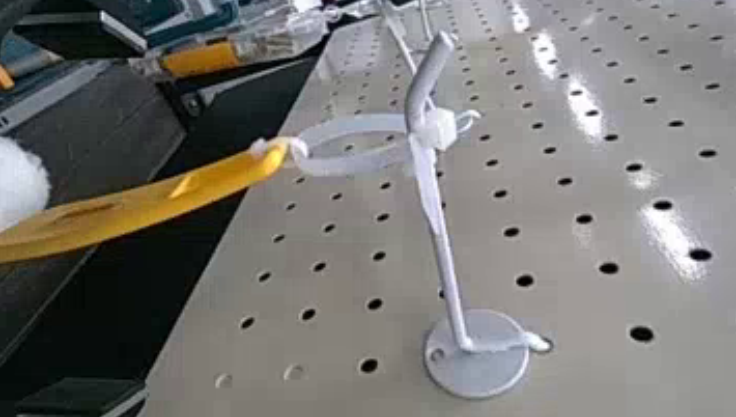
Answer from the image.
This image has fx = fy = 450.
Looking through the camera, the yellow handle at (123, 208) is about 0.12 m away.
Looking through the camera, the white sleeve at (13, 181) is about 0.16 m away.
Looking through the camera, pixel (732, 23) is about 0.28 m away.
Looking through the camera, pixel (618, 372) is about 0.13 m away.
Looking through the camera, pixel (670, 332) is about 0.13 m away.
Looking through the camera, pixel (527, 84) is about 0.30 m away.
